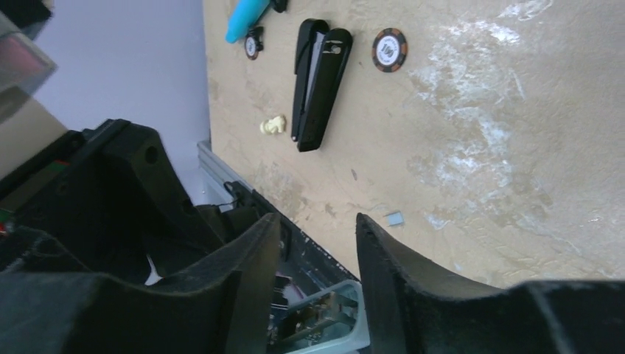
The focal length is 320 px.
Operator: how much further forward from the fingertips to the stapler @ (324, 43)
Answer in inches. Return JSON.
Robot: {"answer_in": 9.7}
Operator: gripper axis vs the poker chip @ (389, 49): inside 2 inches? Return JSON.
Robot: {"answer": false}
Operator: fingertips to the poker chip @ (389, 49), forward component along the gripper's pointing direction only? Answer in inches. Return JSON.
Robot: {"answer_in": 8.5}
